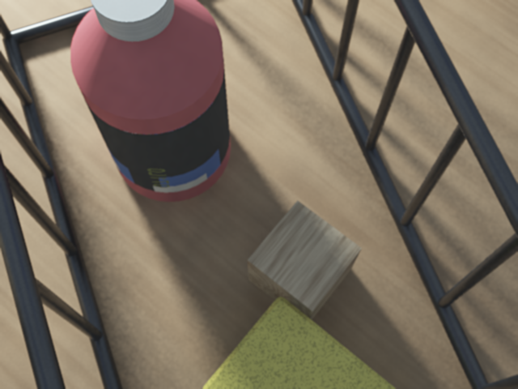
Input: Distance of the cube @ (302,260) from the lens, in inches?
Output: 13.2 in
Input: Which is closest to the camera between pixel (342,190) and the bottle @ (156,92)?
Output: the bottle @ (156,92)
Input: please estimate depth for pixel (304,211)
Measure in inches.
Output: 13.5 in
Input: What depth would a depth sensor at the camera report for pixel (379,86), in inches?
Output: 16.2 in
